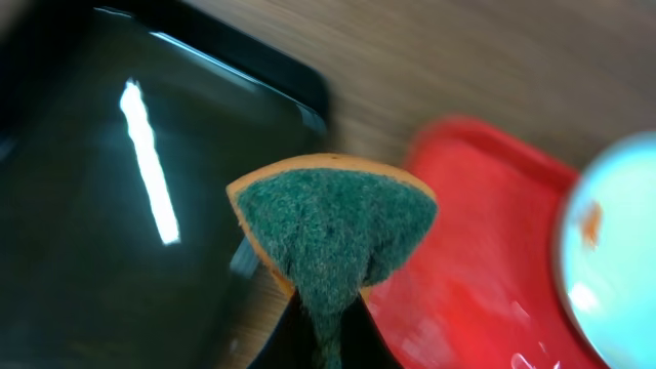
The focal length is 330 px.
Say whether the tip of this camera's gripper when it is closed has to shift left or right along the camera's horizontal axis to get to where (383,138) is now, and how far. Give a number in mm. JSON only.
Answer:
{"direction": "right", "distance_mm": 42}

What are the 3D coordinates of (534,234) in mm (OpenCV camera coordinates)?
(159, 38, 255)

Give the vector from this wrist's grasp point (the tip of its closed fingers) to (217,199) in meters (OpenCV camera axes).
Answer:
(-0.071, -0.025, 0.121)

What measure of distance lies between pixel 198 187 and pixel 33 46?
0.127 metres

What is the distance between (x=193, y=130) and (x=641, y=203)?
34.5 centimetres

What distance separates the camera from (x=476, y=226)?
24.8 centimetres

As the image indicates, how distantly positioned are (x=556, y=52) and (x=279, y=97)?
0.841 feet

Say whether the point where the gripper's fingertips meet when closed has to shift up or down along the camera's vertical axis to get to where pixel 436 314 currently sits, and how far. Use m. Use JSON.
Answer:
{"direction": "down", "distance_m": 0.055}

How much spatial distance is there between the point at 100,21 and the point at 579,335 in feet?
1.349

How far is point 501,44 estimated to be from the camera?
0.948ft

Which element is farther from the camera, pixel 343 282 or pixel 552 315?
pixel 552 315

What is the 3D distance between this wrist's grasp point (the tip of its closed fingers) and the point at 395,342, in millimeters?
151

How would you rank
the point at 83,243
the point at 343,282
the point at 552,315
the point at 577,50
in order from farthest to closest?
1. the point at 577,50
2. the point at 552,315
3. the point at 83,243
4. the point at 343,282

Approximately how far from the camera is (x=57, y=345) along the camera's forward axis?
0.610ft

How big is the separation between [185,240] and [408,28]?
236 mm

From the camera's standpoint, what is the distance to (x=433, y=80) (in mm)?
268

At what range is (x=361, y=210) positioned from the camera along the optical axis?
3.37 inches

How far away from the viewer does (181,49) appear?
230 millimetres

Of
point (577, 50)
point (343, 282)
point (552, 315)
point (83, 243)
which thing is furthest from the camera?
point (577, 50)

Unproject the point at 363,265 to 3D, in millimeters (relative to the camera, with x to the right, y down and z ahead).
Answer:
(9, 20, 82)

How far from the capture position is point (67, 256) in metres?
0.195

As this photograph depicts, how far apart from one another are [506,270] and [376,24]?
217mm

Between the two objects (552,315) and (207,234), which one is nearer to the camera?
(207,234)

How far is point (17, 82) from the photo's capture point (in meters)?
0.199

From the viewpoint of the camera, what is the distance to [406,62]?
0.876ft

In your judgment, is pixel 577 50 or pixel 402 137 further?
pixel 577 50

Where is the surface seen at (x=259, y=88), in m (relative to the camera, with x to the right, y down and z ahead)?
(-0.049, -0.069, 0.235)
